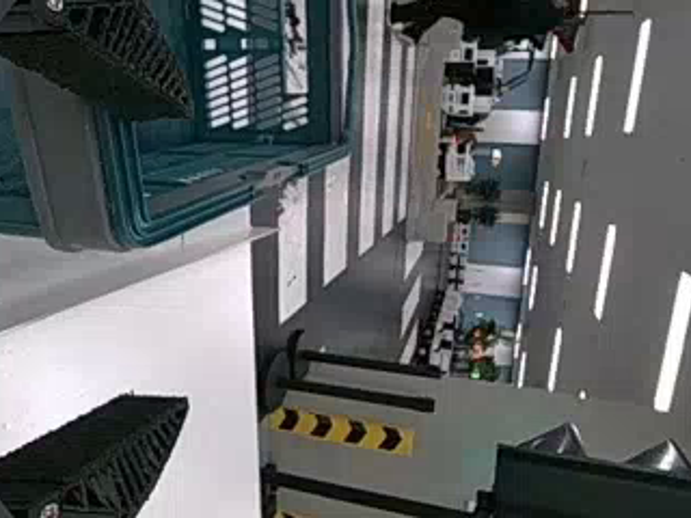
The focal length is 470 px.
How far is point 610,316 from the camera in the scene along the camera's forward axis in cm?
550.2

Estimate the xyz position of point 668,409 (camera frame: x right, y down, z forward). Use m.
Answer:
(2.614, 1.218, 3.654)

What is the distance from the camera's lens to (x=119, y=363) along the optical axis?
0.409m

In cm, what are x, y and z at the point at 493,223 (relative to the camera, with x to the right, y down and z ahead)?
(410.6, -98.7, 1280.0)

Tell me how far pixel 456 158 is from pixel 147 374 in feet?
29.535

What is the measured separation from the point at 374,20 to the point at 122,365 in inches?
160.30

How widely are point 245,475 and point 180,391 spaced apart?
0.233m

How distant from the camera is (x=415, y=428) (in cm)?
252.6

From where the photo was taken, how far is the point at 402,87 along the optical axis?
17.388 ft

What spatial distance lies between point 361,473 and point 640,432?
154.1cm

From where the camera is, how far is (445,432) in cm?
248.6

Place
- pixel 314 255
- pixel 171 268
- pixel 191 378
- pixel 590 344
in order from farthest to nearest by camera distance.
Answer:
pixel 590 344
pixel 314 255
pixel 191 378
pixel 171 268

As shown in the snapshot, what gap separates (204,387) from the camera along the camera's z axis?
538 mm

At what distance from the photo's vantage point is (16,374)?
31.6 centimetres

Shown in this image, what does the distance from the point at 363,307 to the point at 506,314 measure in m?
9.671

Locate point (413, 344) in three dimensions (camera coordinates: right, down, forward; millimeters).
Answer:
(1286, 1601, 8748)

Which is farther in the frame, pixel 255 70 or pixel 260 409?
pixel 260 409

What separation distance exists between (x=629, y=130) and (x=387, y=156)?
3.074m

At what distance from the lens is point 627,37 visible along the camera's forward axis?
19.569 feet

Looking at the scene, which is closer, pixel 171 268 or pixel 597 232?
pixel 171 268

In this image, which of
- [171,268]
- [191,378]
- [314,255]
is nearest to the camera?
[171,268]

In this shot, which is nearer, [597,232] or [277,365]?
[277,365]

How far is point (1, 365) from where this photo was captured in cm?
30.6
